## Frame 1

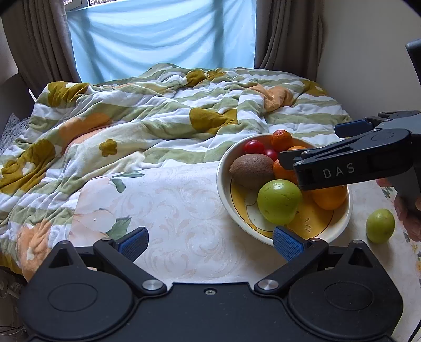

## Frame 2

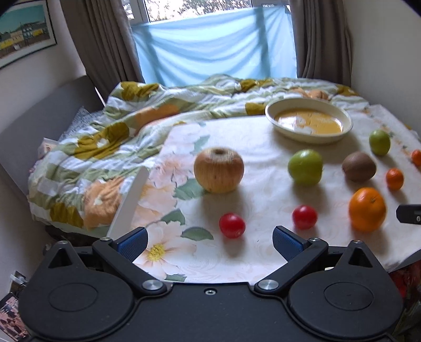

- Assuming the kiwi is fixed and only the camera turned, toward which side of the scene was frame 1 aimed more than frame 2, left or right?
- right
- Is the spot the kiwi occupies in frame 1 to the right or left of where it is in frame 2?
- left
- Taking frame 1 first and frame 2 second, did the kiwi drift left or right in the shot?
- right
